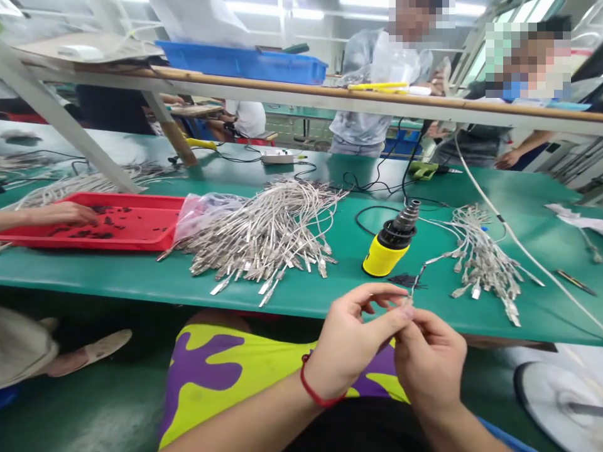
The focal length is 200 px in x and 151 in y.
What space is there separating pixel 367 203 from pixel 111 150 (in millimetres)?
1416

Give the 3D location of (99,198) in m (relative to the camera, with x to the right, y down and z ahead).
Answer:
(-0.651, -0.120, 0.786)

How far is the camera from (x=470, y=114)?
1.197 ft

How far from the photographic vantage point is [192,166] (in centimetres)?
105.0

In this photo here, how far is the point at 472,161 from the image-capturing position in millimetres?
1123

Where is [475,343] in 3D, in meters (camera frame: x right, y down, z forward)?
(0.914, 0.821, 0.892)

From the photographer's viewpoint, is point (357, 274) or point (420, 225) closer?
point (357, 274)

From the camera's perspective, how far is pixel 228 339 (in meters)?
0.49

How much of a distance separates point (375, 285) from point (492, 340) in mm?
1264

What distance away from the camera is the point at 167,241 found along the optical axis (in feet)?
1.92

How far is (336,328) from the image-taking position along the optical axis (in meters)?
0.20

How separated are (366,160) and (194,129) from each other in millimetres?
2251

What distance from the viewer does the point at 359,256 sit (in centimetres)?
54.9

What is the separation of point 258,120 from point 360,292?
88.58 inches

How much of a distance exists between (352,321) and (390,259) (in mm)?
247

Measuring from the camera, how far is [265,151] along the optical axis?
1041mm

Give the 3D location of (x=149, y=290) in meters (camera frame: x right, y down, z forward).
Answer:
(-0.349, 0.202, 0.541)

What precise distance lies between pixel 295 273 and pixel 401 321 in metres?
0.34

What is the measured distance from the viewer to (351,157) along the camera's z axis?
1.13 m
